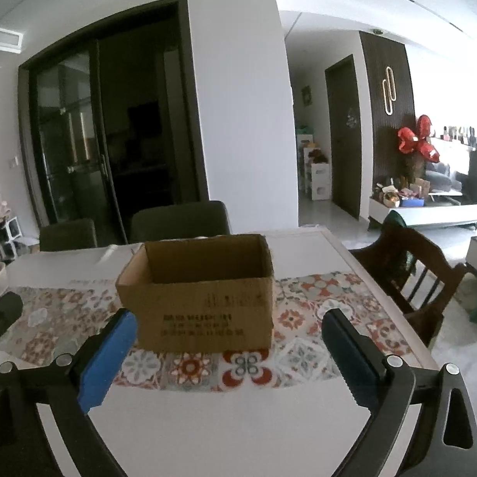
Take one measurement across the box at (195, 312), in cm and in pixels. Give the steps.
Real size ≈ 20.6 cm
Edges: (193, 238), (197, 353)
Apparent size = √((197 − 193)² + (353 − 238)²) = 115 px
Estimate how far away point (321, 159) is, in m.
3.474
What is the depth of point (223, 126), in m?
1.360
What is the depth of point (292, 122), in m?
1.353
